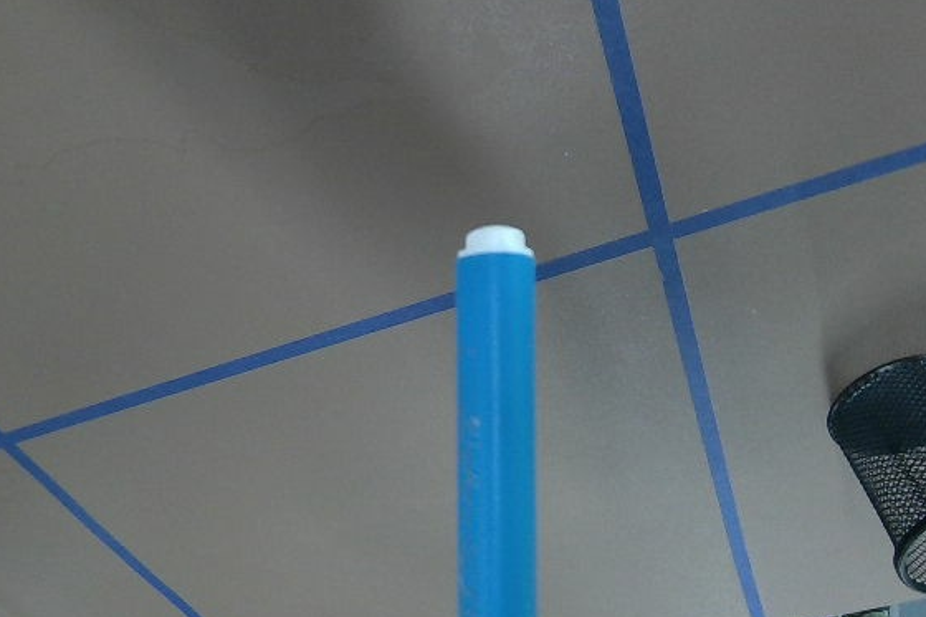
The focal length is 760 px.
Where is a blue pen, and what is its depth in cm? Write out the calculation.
Position in the image: (498, 267)
Endpoints: (459, 471), (535, 471)
Size in pixels = 535 - 459 = 76 px
Real size ≈ 1.3 cm
Distance = focal length × real size / size in pixels = 760 × 1.3 / 76 = 13.0 cm
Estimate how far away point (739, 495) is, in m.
0.50
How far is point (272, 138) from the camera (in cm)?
34.1
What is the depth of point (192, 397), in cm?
44.5
